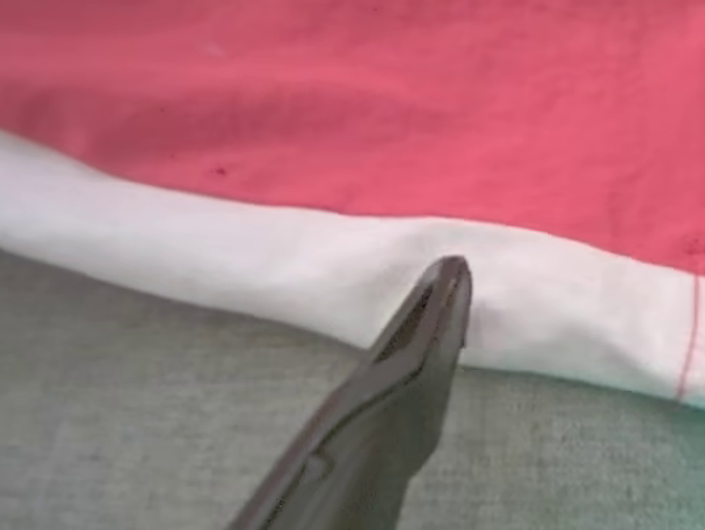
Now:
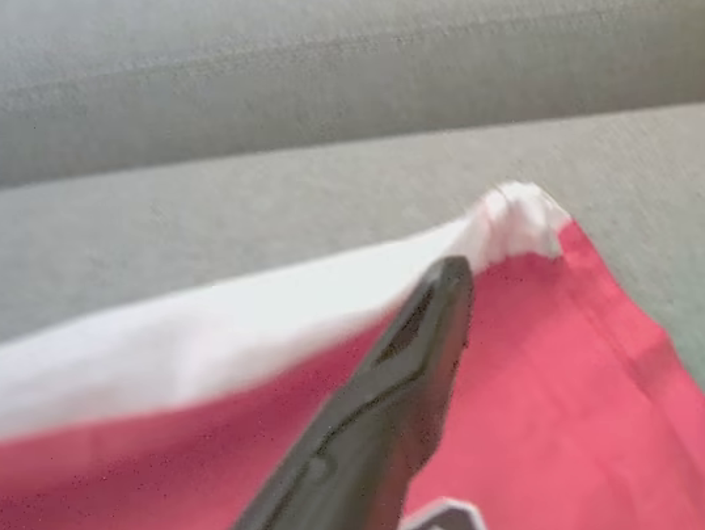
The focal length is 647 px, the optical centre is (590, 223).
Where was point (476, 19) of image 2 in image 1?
out of view
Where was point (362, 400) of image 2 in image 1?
on the gripper
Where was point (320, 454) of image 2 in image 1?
on the gripper
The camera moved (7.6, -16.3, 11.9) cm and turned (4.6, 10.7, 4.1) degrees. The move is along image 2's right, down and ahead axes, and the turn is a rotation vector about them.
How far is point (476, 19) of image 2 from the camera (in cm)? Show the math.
In image 1: out of view, so can't triangulate
Depth ≈ 38.6 cm
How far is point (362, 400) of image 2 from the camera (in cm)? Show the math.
In image 1: it moves with the camera, so can't triangulate
Depth ≈ 7.8 cm
